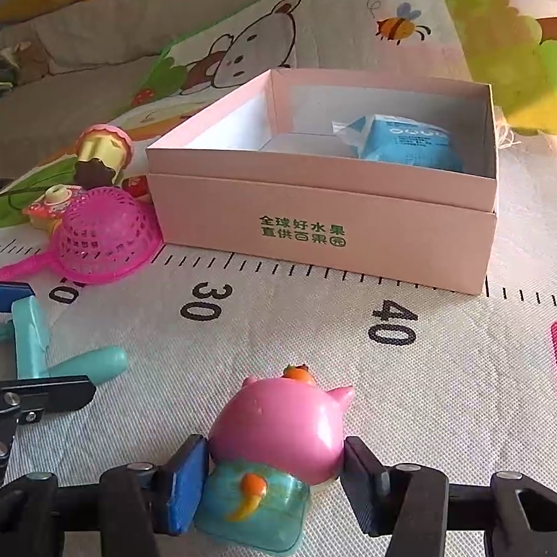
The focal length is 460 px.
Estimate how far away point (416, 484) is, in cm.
8.7
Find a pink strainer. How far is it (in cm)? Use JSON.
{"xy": [109, 234], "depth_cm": 27.0}
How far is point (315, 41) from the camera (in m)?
0.595
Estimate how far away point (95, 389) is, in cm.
20.6
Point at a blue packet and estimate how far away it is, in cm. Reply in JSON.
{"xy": [391, 139], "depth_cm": 27.1}
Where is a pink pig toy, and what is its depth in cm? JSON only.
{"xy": [284, 424], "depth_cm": 12.2}
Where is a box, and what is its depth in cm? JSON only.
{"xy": [257, 176], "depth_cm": 23.5}
